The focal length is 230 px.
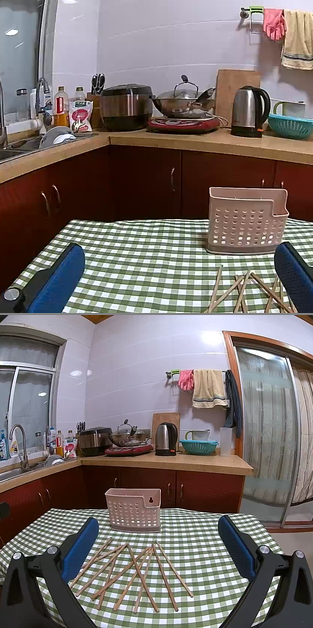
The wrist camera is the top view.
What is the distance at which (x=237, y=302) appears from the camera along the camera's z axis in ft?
1.063

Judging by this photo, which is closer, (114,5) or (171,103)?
(171,103)

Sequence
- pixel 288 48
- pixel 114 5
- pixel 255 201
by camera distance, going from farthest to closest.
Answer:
pixel 114 5, pixel 288 48, pixel 255 201

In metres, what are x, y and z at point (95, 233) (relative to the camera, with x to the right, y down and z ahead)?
(-0.172, 0.207, 0.592)

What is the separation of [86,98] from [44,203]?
801 millimetres

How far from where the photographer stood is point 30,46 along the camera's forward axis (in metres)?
1.323

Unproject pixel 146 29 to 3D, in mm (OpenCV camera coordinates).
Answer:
(-86, -900, 1453)

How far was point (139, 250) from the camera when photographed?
20.43 inches

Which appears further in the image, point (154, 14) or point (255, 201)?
point (154, 14)

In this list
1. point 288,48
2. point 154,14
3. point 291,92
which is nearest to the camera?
point 288,48

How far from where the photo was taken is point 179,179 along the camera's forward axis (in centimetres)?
94.1

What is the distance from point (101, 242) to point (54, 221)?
331 millimetres

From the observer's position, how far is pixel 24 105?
1.311 meters

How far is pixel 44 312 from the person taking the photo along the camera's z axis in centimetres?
6.4

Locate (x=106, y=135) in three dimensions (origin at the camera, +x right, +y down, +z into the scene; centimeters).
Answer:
(-23.8, -10.3, 107.6)

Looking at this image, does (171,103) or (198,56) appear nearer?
(171,103)

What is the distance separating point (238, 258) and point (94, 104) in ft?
3.840

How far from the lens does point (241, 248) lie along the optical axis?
1.551 feet

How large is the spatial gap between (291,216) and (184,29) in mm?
1269

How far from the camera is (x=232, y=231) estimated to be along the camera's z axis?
46.7 cm

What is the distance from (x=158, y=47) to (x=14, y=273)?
1.492 meters

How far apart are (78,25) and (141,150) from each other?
1.192 m

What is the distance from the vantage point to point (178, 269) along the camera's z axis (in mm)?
446
